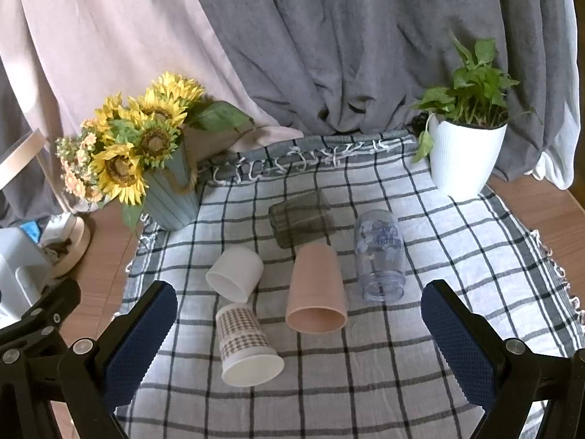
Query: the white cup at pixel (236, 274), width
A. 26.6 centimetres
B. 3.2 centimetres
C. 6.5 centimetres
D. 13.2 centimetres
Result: C.
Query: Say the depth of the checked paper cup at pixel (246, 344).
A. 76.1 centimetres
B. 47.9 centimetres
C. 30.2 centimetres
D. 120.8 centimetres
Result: C.
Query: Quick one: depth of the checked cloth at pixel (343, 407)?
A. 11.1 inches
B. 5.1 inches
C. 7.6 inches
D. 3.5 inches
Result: A.
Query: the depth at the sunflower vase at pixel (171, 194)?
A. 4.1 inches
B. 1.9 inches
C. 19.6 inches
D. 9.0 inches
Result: C.
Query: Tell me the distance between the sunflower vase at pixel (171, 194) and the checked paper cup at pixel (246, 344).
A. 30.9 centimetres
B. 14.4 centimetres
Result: A.
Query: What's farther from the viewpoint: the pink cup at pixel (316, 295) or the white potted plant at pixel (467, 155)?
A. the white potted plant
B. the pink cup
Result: A.
